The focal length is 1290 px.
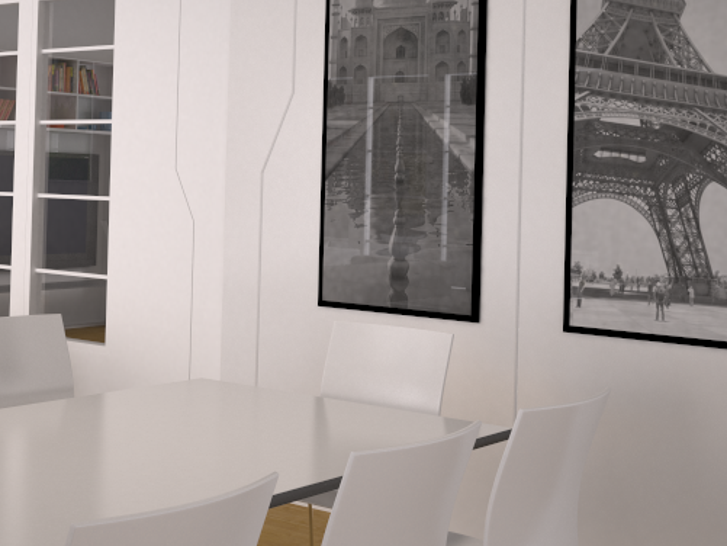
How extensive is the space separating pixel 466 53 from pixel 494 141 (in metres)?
0.38

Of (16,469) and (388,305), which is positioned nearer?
(16,469)

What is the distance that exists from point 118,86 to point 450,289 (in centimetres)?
228

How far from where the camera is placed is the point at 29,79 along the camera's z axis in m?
6.89

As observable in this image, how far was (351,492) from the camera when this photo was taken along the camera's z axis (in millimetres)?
2448

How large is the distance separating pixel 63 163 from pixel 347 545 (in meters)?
4.74

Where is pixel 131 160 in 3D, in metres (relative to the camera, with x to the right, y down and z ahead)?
(-1.18, -0.57, 6.48)

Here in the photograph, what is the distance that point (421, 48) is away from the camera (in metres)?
5.29

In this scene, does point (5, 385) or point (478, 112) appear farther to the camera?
point (478, 112)

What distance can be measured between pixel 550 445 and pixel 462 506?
7.46 feet

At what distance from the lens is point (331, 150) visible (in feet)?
18.2

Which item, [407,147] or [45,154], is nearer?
[407,147]

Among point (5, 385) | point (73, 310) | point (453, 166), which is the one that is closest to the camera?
point (5, 385)

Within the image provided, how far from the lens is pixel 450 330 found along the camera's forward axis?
5.29 m

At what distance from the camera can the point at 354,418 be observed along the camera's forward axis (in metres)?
3.88

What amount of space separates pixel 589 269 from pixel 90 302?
2.92 m

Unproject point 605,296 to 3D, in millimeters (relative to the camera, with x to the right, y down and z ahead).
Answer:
(886, 82, 4897)

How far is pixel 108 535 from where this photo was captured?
1.88 meters

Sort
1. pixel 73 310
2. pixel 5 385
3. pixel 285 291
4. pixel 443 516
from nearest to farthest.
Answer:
pixel 443 516 → pixel 5 385 → pixel 285 291 → pixel 73 310

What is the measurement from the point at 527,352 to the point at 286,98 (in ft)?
5.13

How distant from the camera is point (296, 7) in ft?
18.6

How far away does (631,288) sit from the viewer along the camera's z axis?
4.84m

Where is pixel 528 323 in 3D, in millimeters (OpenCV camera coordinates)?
(631, 187, 5099)
